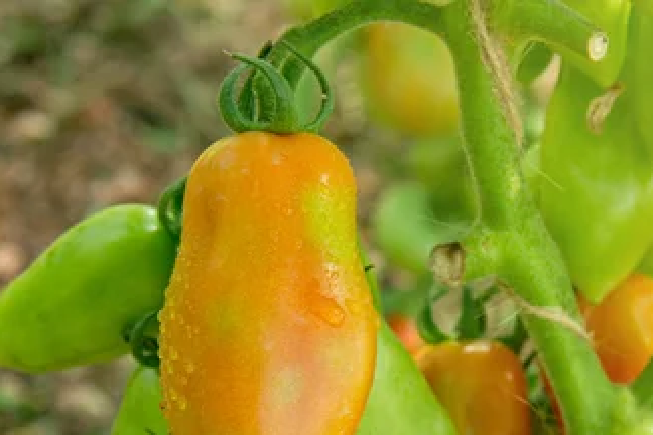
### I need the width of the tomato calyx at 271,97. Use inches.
1.0 inches.

